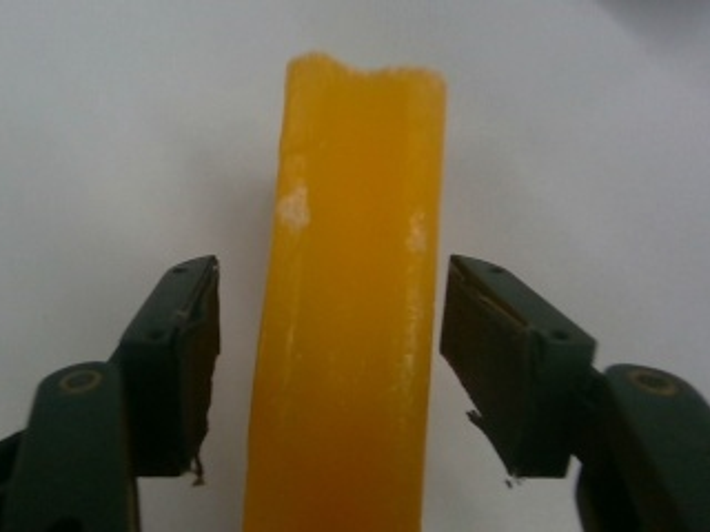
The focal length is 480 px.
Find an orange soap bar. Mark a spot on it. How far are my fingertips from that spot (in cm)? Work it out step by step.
Where the fingertips would meet: at (330, 293), depth ≈ 11.2 cm
Orange soap bar: at (342, 357), depth ≈ 7.6 cm
Forward = object depth − fingertip depth = 7.6 − 11.2 = -3.6 cm
Right of the fingertips ≈ -0.1 cm
Down from the fingertips ≈ 0.8 cm
Total distance = √(forward² + right² + down²) = √((-3.6)² + (-0.1)² + 0.8²) = 3.7 cm
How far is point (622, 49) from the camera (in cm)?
15.1
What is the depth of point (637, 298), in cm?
14.2
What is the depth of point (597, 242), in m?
0.144
